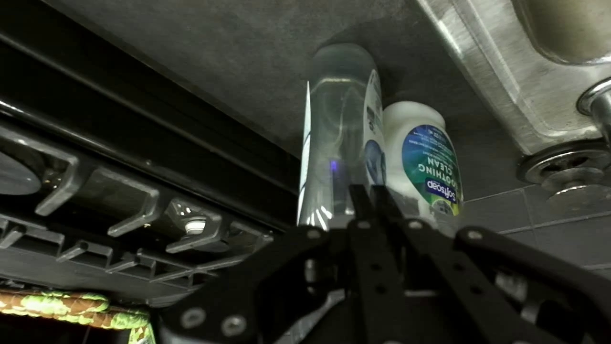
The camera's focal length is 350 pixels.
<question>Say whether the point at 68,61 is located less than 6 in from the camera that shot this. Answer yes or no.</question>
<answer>No.</answer>
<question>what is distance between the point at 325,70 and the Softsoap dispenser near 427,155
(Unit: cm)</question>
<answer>9.9 cm.</answer>
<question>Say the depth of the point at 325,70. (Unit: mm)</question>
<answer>226 mm.</answer>
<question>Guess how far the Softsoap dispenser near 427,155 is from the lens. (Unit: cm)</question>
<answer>25.7 cm.</answer>
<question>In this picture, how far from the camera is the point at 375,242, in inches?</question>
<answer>4.5 in.</answer>
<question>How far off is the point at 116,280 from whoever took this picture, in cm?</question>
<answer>52.8 cm.</answer>
